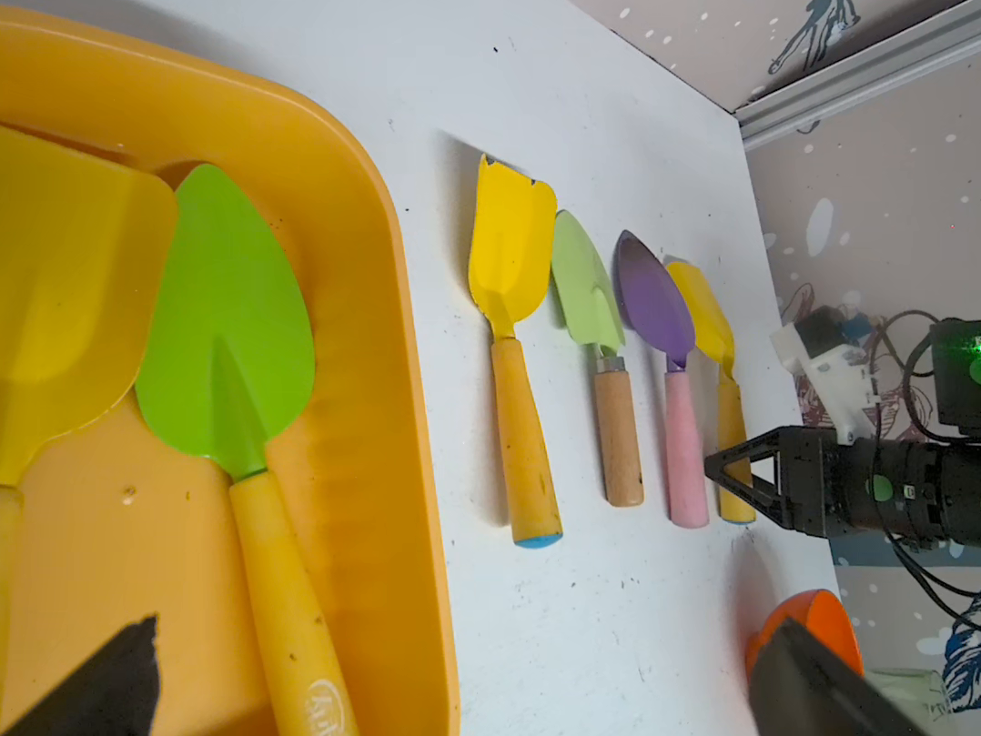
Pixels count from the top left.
Q: If I poke the right side of the green pointed shovel @ x=226, y=332, as seen in the image, does it move closer to the yellow flat-bladed shovel @ x=16, y=296?
A. yes
B. no
A: A
Q: If this photo were printed on thin paper and held up to a light, would the green pointed shovel @ x=226, y=332 look to the right or left of the yellow flat-bladed shovel @ x=16, y=296 when seen from the front?
A. right
B. left
A: A
